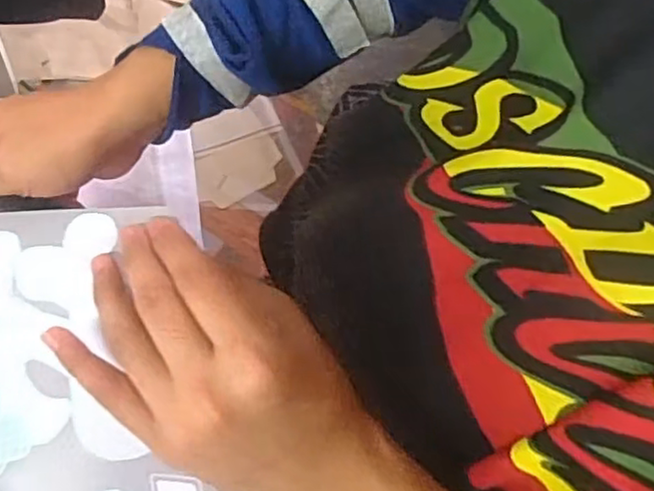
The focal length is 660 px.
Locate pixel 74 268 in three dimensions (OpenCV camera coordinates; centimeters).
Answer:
(-13.1, 1.3, 32.5)

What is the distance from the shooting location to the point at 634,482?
0.768 feet

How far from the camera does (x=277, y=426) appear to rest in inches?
10.76

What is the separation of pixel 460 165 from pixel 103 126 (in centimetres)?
17.7

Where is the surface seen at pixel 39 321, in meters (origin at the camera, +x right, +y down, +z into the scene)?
(-0.154, 0.041, 0.337)

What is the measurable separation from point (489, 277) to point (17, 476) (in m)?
0.268

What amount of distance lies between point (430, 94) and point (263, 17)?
0.304 ft

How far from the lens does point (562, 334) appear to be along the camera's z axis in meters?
0.258

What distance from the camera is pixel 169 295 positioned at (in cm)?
27.3

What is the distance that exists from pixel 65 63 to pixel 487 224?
1293mm

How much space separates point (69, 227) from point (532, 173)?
0.211m

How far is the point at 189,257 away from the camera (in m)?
0.280

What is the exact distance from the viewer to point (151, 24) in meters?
1.436

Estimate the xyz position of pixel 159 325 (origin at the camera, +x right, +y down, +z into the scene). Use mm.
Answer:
(-70, 33, 271)

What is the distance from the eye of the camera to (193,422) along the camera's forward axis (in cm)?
26.3

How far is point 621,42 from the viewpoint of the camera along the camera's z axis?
0.682ft

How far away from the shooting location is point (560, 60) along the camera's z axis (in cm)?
22.7

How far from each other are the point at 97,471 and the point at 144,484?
26 mm
